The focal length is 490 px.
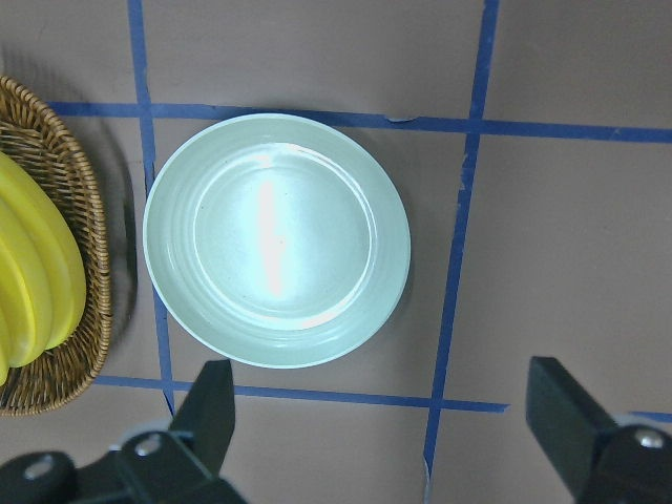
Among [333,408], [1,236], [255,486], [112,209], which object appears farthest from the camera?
[255,486]

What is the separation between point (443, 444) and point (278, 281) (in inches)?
8.44

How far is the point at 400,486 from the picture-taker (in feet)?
1.521

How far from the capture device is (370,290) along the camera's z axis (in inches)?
14.99

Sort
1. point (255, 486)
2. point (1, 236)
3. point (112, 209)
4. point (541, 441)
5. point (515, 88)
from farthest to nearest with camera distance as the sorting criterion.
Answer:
point (255, 486), point (112, 209), point (515, 88), point (1, 236), point (541, 441)

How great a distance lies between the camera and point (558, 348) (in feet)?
1.331

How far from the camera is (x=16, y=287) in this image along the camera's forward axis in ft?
1.039

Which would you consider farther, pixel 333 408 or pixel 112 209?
pixel 333 408

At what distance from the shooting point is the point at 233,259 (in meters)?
0.384

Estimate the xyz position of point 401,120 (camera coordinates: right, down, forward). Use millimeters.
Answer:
(41, -92, 348)

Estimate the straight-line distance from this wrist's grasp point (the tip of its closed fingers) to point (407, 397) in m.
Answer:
0.288

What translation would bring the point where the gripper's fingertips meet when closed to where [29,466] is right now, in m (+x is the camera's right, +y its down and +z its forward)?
(-0.070, 0.002, -0.068)

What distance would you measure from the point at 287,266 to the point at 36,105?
8.00 inches

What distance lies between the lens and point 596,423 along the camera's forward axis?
10.8 cm

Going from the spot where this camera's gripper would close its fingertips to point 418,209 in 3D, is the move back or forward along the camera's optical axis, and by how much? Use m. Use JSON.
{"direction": "forward", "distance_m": 0.212}

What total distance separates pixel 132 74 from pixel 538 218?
313 mm

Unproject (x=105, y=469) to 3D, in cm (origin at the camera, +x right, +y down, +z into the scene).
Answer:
(-4.8, 4.4, 9.8)

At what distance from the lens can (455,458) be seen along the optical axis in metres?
0.449

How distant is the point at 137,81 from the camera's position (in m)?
0.349

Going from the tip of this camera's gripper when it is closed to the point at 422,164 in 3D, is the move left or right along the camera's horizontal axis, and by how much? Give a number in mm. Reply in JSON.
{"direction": "right", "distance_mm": 46}

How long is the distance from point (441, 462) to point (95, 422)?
32.3 cm

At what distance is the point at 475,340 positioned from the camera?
407 mm

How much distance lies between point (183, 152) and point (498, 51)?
22.6 cm

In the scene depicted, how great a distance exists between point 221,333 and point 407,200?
0.182 m

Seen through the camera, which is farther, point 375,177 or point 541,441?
point 375,177

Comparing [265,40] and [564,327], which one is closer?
[265,40]

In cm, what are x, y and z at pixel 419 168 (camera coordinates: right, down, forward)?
(5.5, -6.0, 36.0)
